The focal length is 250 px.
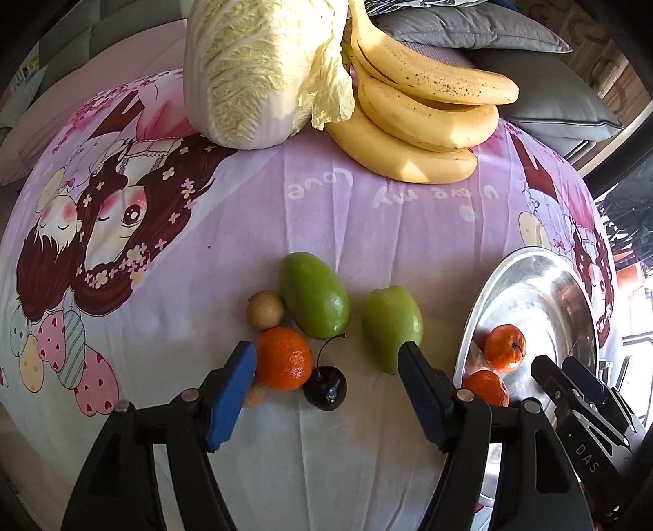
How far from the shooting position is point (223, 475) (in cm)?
12.4

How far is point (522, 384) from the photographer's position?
160 mm

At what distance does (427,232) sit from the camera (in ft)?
0.61

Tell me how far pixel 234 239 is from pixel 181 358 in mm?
92

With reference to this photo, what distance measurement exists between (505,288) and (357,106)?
19.2 cm

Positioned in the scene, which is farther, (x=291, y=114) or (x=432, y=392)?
(x=291, y=114)

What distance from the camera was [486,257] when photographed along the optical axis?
182mm

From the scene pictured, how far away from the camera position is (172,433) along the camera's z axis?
51 millimetres

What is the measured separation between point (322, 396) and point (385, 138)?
0.19m

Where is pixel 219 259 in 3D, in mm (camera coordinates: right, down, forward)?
(-74, -15, 164)

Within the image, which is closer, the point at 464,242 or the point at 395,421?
the point at 395,421

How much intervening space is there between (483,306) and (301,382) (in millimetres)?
126

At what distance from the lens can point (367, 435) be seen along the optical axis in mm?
142

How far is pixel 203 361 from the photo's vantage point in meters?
0.15

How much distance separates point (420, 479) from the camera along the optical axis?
0.13m

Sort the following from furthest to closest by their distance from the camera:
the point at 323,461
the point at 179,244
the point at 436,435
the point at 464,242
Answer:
the point at 464,242
the point at 179,244
the point at 323,461
the point at 436,435

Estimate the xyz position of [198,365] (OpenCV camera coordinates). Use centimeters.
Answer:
(-8.4, 5.6, 14.4)
